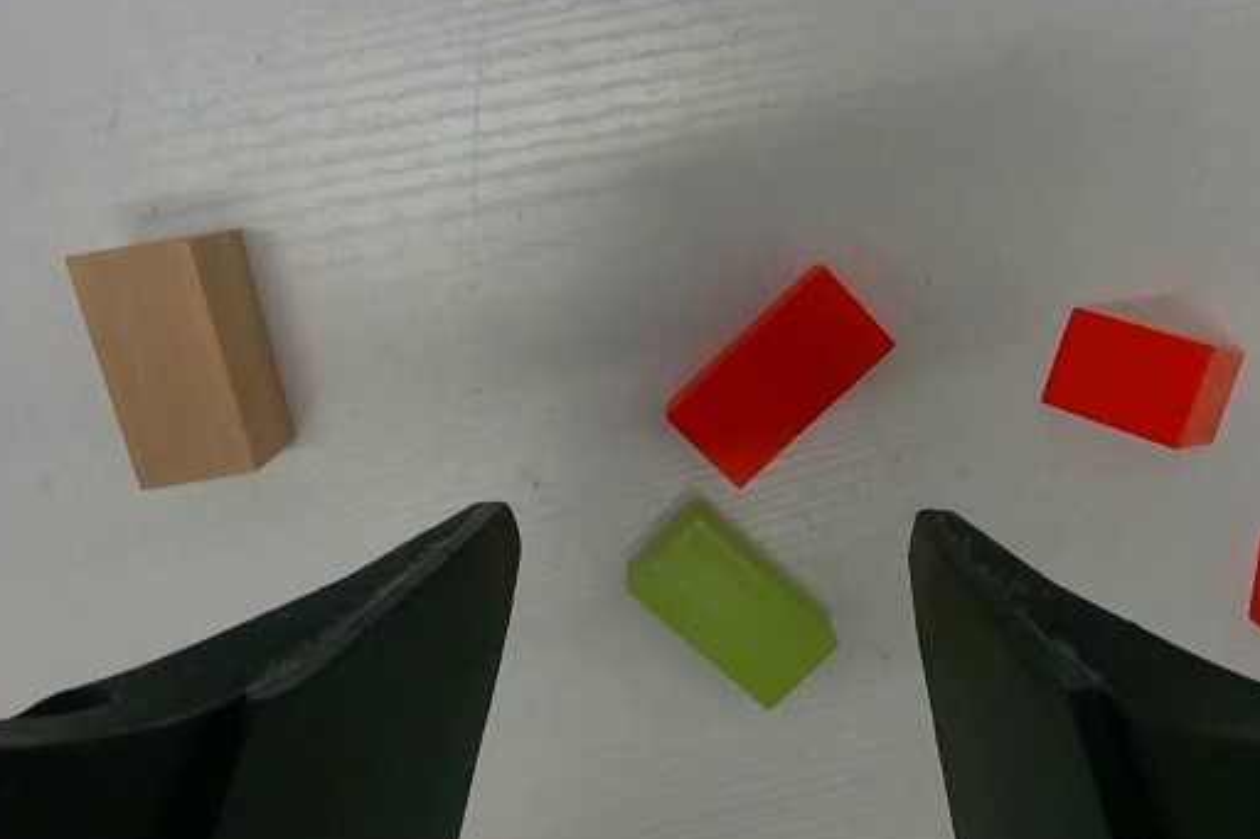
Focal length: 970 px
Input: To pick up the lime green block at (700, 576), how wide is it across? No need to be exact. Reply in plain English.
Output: The lime green block at (700, 576) measures 27 mm across.
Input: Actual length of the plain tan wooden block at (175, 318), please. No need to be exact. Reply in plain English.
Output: The physical length of the plain tan wooden block at (175, 318) comes to roughly 48 mm.
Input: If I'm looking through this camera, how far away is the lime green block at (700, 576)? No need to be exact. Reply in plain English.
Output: Along the camera's viewing axis, the lime green block at (700, 576) is 229 mm out.
